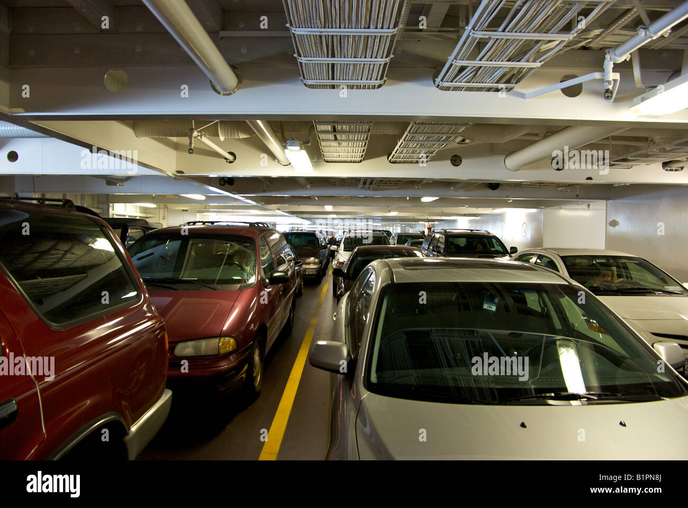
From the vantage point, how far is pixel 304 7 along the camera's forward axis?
9.24 feet

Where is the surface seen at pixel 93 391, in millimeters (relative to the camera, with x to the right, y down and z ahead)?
(-1257, 692, 1737)

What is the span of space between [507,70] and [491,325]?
3051mm

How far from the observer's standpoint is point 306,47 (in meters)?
3.37

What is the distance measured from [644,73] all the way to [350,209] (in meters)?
18.4

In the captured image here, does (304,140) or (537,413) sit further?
(304,140)

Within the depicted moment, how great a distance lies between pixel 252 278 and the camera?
4.37m

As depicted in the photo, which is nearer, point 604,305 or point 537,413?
point 537,413

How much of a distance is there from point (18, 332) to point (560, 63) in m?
5.73

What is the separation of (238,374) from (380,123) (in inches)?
201

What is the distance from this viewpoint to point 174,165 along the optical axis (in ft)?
29.9

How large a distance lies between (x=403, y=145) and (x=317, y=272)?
6787 millimetres

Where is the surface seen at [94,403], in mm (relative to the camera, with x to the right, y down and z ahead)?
(-1253, 752, 1742)

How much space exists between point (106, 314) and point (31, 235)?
570 mm

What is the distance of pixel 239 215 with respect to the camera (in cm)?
2941

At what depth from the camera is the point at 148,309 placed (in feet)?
8.21

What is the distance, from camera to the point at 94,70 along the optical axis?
4.36 meters

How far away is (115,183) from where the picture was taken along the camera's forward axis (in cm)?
1319

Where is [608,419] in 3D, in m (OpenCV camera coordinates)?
(1.25, 0.79, 1.64)

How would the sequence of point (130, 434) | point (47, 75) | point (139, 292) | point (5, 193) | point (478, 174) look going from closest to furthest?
point (130, 434), point (139, 292), point (47, 75), point (478, 174), point (5, 193)

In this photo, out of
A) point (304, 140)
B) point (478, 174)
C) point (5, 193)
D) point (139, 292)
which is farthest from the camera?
point (5, 193)

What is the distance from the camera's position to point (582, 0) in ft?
8.69

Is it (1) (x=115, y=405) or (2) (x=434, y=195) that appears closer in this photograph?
(1) (x=115, y=405)
